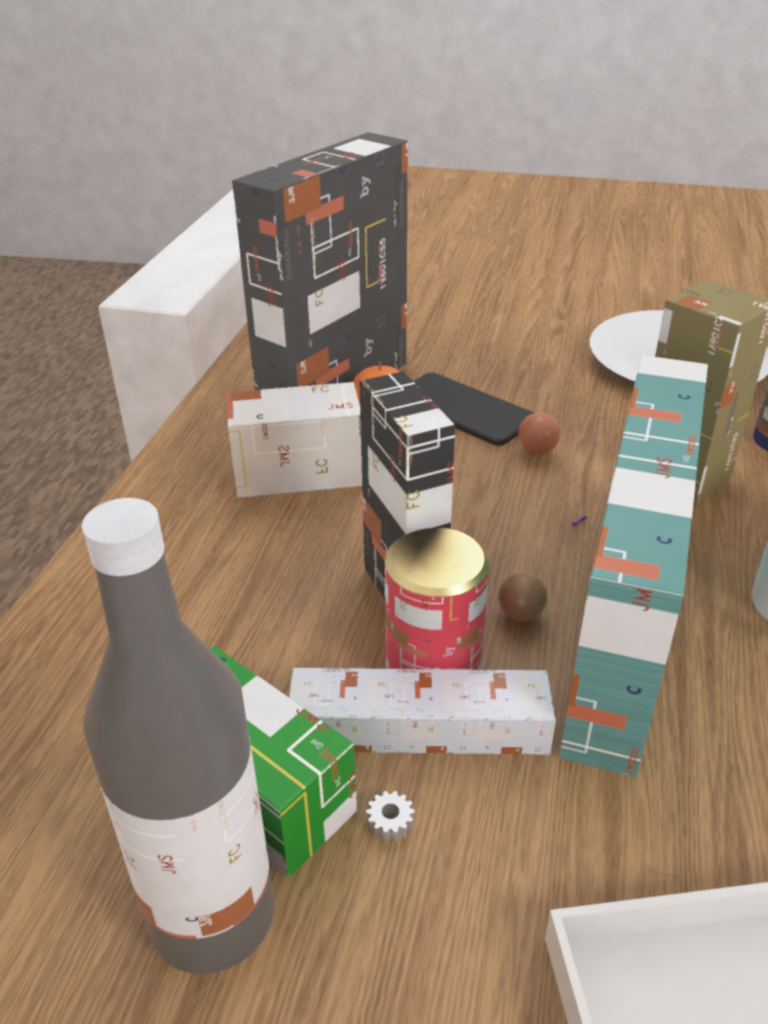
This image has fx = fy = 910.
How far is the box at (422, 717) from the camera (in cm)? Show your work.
Real size ≈ 5.8 cm
Opposite edges: (422, 669), (422, 752)
Size in pixels = 752 - 669 = 83 px
Depth = focal length × real size / size in pixels = 910 × 5.8 / 83 = 63.6 cm
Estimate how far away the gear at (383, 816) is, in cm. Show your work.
Real size ≈ 3.0 cm
Opposite edges: (367, 816), (413, 816)
Size in pixels = 413 - 367 = 46 px
Depth = focal length × real size / size in pixels = 910 × 3.0 / 46 = 59.3 cm
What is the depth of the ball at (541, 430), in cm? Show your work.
Real size ≈ 4.1 cm
Opposite edges: (524, 448), (553, 419)
Size in pixels = √((553 - 524)² + (448 - 419)²) = 41 px
Depth = focal length × real size / size in pixels = 910 × 4.1 / 41 = 91.0 cm
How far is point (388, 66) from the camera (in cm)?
313.8
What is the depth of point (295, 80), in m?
3.217
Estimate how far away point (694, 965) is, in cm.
52.1
